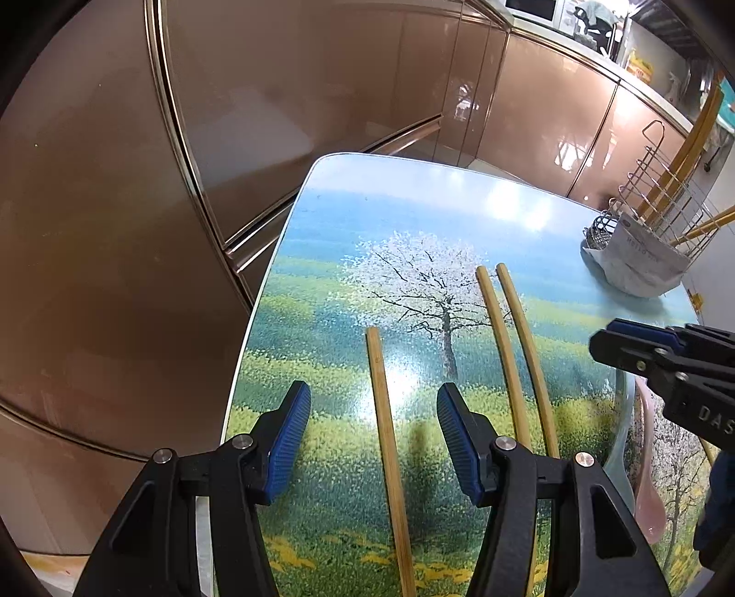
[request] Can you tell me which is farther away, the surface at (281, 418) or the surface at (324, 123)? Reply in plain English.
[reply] Ranking the surface at (281, 418) and the surface at (324, 123) by depth, the farther comes out as the surface at (324, 123).
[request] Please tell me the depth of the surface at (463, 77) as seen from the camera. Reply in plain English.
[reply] The surface at (463, 77) is at a depth of 489 millimeters.
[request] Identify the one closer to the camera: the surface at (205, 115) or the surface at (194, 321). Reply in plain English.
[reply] Comparing how far the surface at (205, 115) and the surface at (194, 321) are from the camera, the nearer is the surface at (205, 115).
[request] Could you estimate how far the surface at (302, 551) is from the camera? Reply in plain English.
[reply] Looking through the camera, the surface at (302, 551) is about 102 millimeters away.
